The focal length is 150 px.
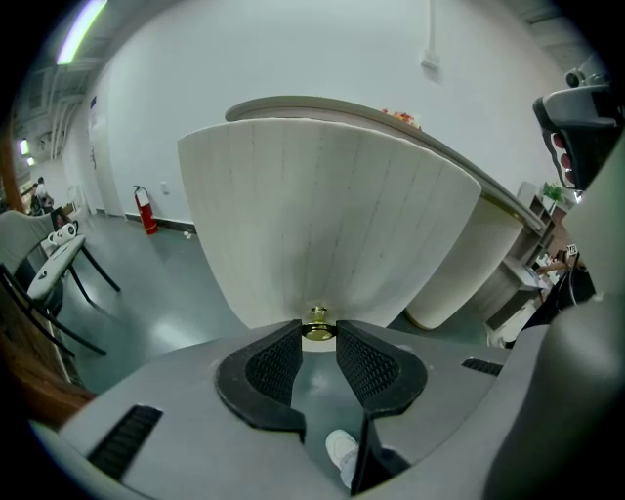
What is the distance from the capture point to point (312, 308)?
0.107 metres

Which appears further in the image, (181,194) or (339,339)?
(181,194)

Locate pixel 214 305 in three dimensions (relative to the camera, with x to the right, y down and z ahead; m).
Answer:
(-0.535, 0.304, 0.667)

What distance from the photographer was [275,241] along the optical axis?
94 millimetres

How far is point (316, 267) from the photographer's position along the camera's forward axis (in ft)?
0.322

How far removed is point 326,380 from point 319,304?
1.921 ft

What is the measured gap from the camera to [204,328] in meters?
0.560

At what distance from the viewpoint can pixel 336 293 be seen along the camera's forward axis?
0.341 feet

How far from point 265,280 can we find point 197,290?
0.918 metres

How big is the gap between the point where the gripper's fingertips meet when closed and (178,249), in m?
1.382

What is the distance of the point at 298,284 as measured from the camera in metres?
0.102

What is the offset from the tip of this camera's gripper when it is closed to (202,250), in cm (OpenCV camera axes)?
(-86.7, -3.6, 86.0)

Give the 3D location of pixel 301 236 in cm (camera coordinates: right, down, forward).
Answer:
(-0.9, -0.7, 9.3)

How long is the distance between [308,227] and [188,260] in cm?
120.2

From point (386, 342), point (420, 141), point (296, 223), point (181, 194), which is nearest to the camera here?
point (386, 342)

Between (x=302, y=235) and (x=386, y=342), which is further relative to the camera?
(x=302, y=235)

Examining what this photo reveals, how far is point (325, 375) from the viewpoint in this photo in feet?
1.534

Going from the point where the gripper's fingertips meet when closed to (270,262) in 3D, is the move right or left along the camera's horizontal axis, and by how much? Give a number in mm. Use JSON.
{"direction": "left", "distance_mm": 39}

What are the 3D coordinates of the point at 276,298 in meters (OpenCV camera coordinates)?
(-0.029, 0.038, 0.106)

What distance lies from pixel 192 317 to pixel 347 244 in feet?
2.893

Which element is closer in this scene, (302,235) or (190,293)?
(302,235)

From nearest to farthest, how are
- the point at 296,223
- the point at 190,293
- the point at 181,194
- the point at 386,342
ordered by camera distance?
the point at 386,342
the point at 296,223
the point at 190,293
the point at 181,194

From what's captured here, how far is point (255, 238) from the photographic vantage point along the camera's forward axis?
0.312ft

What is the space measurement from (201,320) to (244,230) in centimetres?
80.6

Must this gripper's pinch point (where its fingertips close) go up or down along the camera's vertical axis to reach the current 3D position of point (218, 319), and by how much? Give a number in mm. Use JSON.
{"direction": "down", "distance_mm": 303}

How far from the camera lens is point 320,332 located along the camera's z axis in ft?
0.318

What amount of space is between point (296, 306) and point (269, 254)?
0.146 feet
